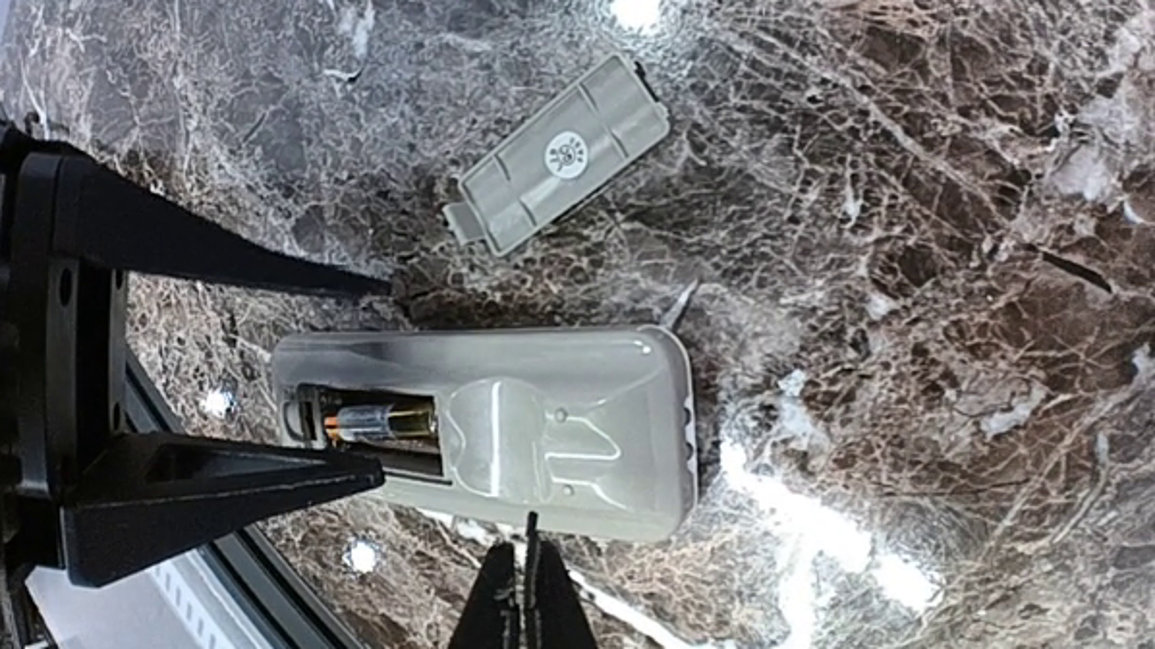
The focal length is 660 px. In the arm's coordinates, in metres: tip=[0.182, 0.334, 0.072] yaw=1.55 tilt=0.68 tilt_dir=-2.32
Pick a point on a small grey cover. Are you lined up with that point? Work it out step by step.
Small grey cover: pixel (607, 116)
Going straight down, the gripper lands at: (628, 481)
Error right in the image ≈ -0.013 m
Error up in the image ≈ 0.078 m
Image right, in the arm's axes = (cos(yaw), sin(yaw)) = (cos(1.55), sin(1.55)) = (0.021, 1.000)
Image up, in the arm's axes = (-sin(yaw), cos(yaw)) = (-1.000, 0.021)
Move = error right × image right + error up × image up = -0.013 × (0.021, 1.000) + 0.078 × (-1.000, 0.021) = (-0.078, -0.011) m
New position = tip + move = (0.182, 0.334) + (-0.078, -0.011) = (0.104, 0.323) m
Length of the move = √((-0.078)² + (-0.011)²) = 0.079 m
Lined up (within 0.02 m)? 0.079 ≥ 0.02, so no
